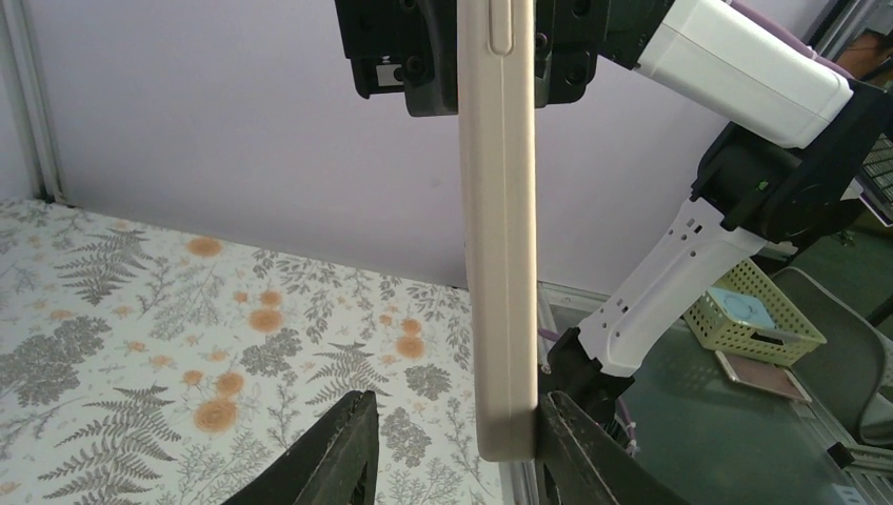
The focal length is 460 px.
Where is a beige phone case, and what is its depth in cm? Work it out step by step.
Location: (494, 31)
Opposite edges: (465, 230), (535, 229)
Size in pixels = √((535 - 465)² + (230 - 229)²) = 70 px
Real size ≈ 1.2 cm
Distance from the camera = focal length · real size / size in pixels = 460 · 1.2 / 70 = 7.9 cm
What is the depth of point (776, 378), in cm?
80.0
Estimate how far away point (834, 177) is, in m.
0.345
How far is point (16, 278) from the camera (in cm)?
54.0
